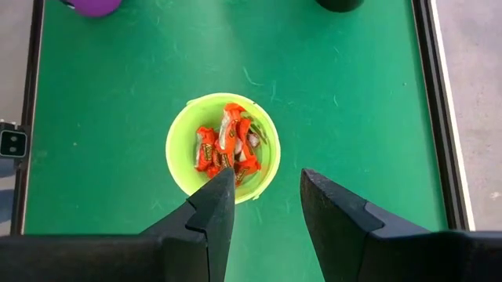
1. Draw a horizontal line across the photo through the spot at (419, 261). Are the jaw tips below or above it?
Above
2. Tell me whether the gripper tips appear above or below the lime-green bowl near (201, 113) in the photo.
Below
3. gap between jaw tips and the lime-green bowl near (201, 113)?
About 28.1 cm
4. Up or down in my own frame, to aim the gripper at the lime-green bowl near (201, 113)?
Down
